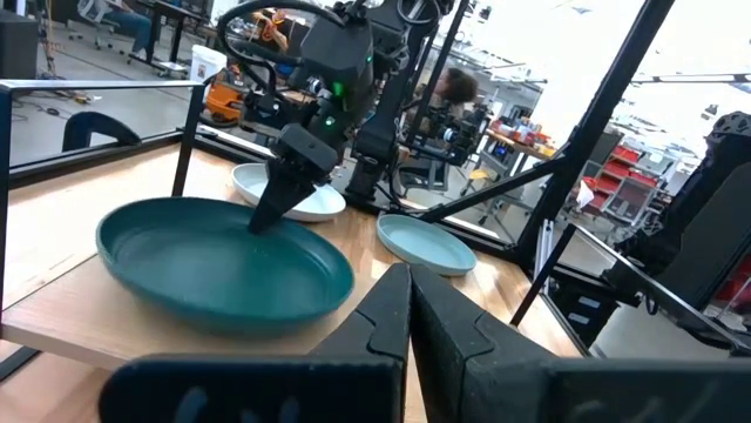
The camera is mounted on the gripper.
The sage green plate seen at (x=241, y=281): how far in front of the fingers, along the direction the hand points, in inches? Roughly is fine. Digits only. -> 7
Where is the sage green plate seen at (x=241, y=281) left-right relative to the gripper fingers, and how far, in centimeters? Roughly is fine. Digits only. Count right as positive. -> -13
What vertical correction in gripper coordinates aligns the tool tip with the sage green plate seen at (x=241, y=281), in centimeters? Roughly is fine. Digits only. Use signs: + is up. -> -11
